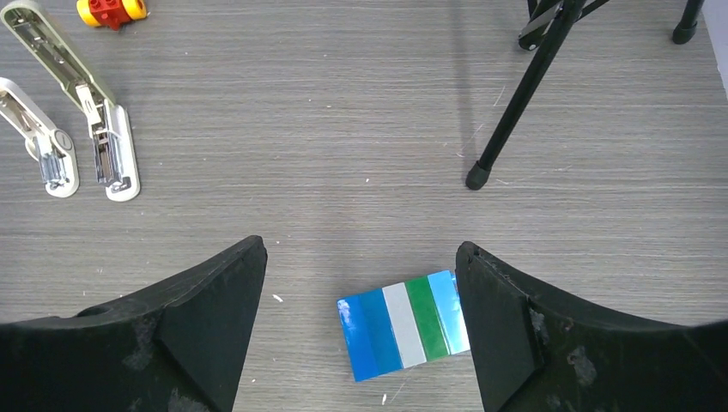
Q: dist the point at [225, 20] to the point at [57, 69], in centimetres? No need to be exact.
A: About 17 cm apart.
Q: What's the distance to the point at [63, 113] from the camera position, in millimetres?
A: I'd estimate 390 mm.
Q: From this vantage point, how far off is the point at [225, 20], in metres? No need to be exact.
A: Somewhere near 0.42 m.
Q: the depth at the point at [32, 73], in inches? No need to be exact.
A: 16 in, roughly.
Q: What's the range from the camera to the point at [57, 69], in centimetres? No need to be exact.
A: Close to 33 cm.
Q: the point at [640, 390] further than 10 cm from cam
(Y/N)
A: N
